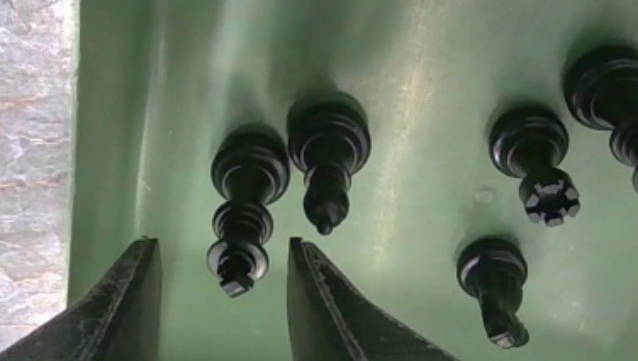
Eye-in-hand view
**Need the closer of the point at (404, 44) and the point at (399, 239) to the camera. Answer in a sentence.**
The point at (404, 44) is nearer.

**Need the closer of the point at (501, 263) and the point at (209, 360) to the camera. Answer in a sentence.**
The point at (501, 263) is nearer.

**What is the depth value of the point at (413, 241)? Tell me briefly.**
About 198 mm from the camera.

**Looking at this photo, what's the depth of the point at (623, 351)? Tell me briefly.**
219 mm from the camera.

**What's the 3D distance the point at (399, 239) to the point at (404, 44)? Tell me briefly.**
About 56 mm apart.

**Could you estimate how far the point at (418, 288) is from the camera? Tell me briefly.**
Estimated at 207 mm.

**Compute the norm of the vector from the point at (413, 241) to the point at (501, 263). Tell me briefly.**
Just about 23 mm.

